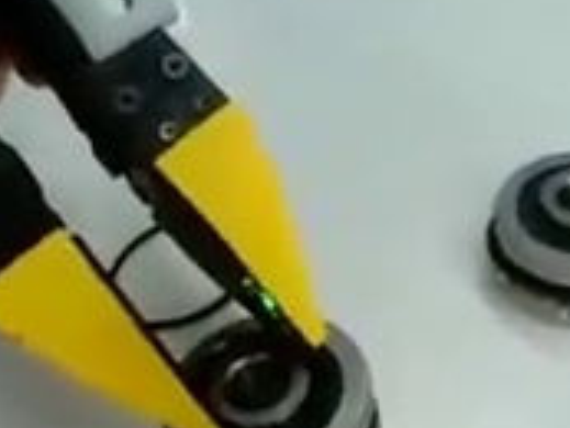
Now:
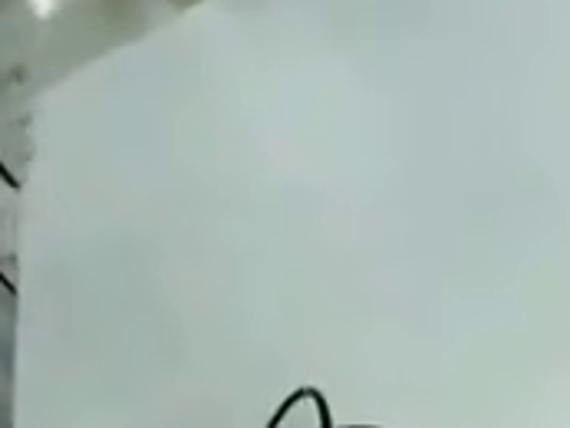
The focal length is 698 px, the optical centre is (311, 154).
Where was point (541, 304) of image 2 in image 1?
[358, 135]
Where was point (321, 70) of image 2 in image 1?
out of view
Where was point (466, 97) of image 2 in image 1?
out of view
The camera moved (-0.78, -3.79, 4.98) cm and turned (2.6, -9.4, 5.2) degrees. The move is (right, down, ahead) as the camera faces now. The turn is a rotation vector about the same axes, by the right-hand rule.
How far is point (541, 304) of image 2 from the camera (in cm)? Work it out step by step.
In image 1: (358, 135)
Lens distortion: too large to triangulate
Estimated depth ~ 17.0 cm
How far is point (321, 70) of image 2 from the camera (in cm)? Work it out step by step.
In image 1: out of view, so can't triangulate
Estimated depth ~ 33.8 cm
